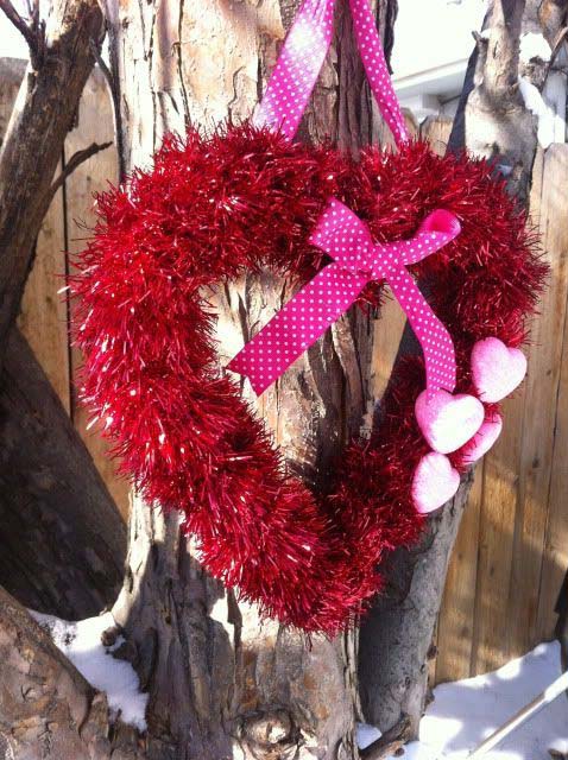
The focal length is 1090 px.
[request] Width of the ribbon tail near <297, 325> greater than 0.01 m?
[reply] yes
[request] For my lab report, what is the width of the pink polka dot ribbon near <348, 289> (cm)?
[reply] 19 cm
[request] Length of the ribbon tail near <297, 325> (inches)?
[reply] 4 in
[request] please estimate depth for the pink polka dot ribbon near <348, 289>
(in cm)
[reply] 79 cm
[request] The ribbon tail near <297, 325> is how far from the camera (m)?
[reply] 0.78 m
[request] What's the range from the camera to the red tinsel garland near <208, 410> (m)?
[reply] 0.75 m
